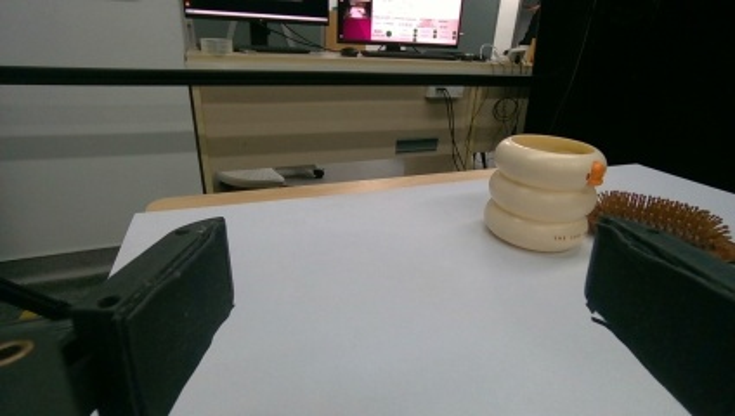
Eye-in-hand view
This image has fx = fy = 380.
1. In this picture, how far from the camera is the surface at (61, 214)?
1284 millimeters
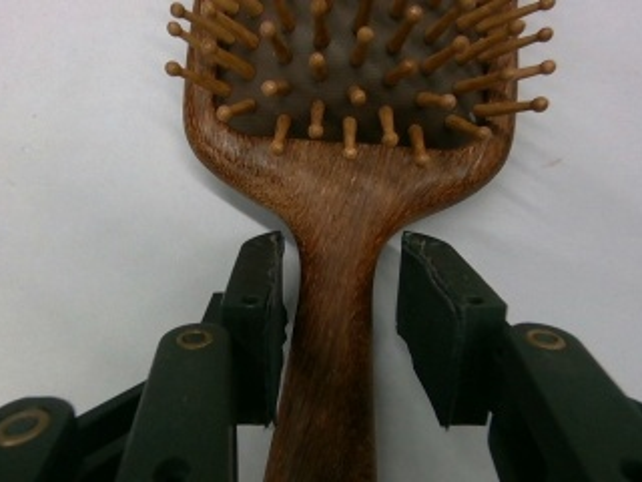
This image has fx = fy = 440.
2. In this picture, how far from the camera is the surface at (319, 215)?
88 millimeters
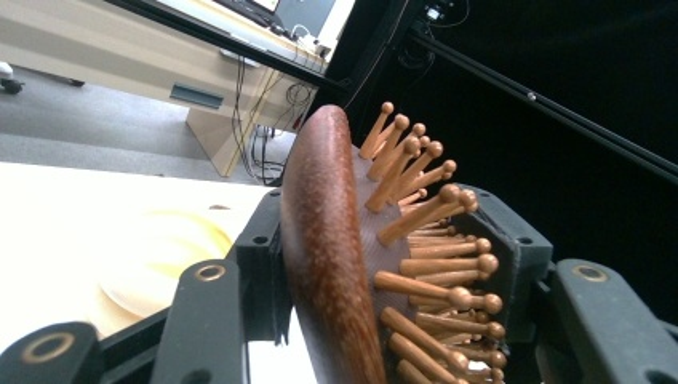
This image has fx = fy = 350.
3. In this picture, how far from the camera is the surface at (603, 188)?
1002 millimeters
